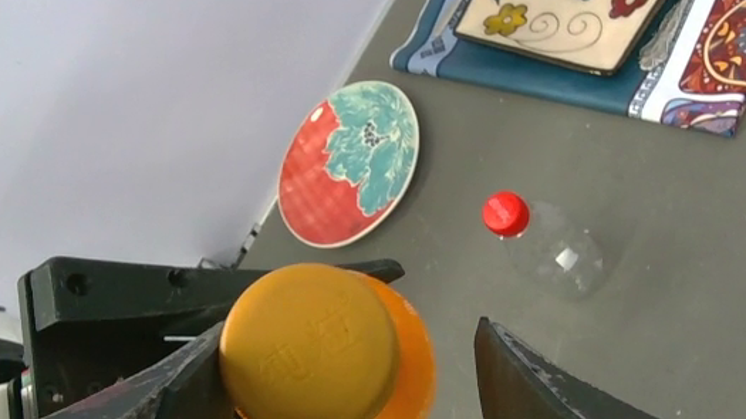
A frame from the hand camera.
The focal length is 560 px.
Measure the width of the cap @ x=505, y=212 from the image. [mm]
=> Maybe 31 mm.
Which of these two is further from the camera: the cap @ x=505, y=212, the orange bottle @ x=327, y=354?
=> The cap sits farther back.
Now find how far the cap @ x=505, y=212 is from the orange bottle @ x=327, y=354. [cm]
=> I'd say 28.1 cm.
